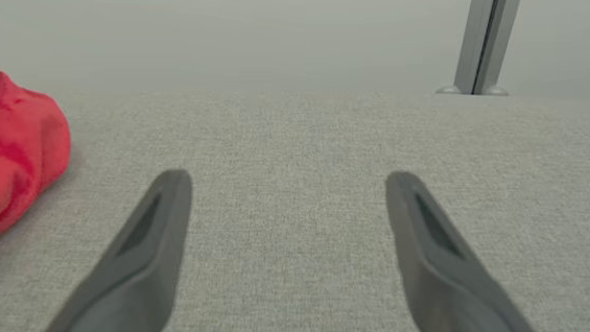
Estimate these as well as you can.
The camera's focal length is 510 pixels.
What is the distance between the camera and the spot at pixel (223,160)? Measure in cm.
Answer:
Depth: 32.9 centimeters.
What is the distance between the camera and the spot at pixel (341,259)? Measure in cm.
Answer:
Depth: 25.4 centimeters.
What is the distance between the camera and the spot at pixel (473,312)? Measure in cm.
Answer:
Depth: 7.1 centimeters.
What is the distance between the camera and the spot at pixel (527,47)? Measure in cm.
Answer:
Depth: 69.8 centimeters.
What is the distance between the camera and the spot at pixel (550,126)? Measure in cm.
Answer:
Depth: 37.6 centimeters.
What is the distance between the camera and the spot at pixel (495,325)? Measure in cm.
Answer:
Depth: 6.9 centimeters.
Estimate the real-world distance between the spot at pixel (223,160) and the spot at pixel (550,126). Measure in cm.
Answer:
It comes to 24.2 centimeters.
distance the spot at pixel (341,259) and the spot at pixel (480,148)
Measure in cm.
Answer:
Close to 14.8 centimeters.
